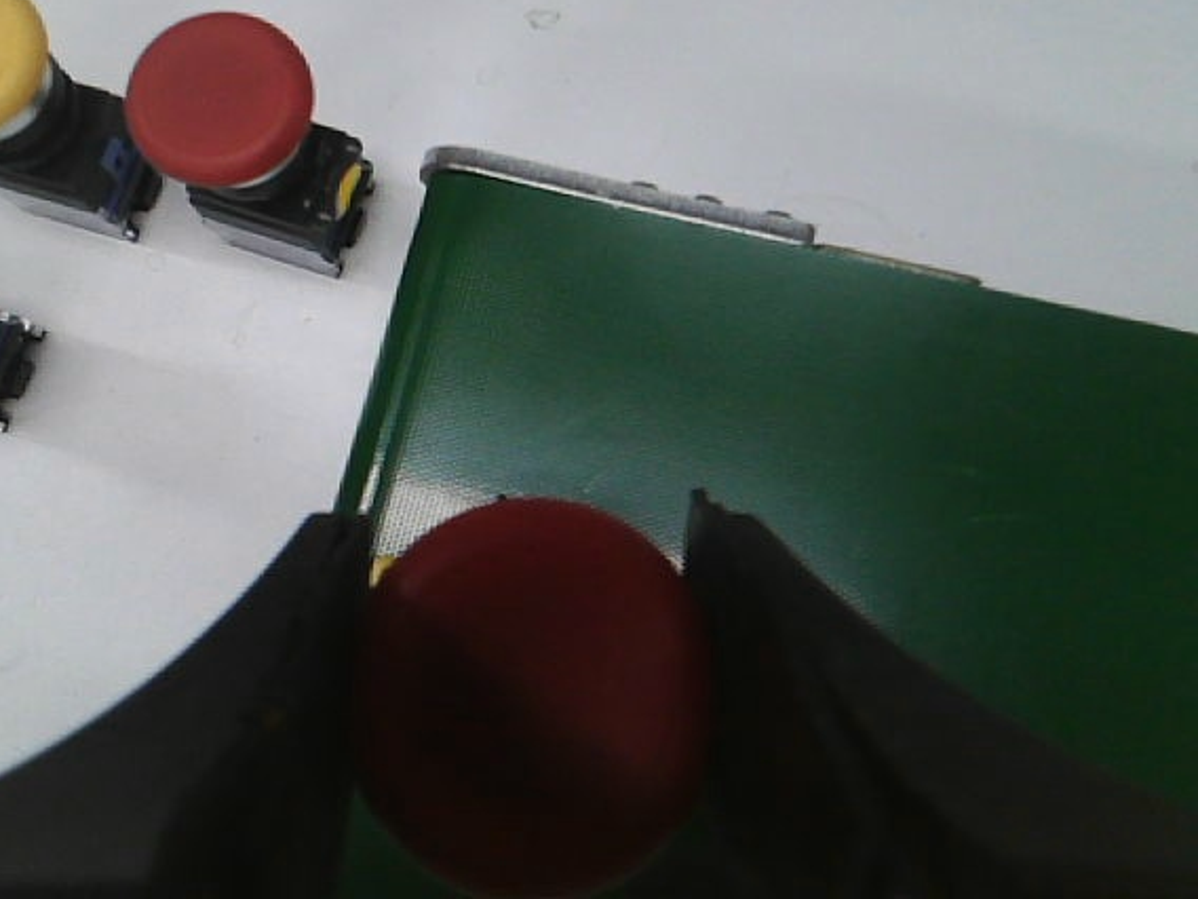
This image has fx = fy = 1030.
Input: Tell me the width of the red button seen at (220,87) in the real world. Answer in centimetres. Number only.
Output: 3.8
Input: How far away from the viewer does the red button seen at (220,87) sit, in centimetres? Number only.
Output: 21.0
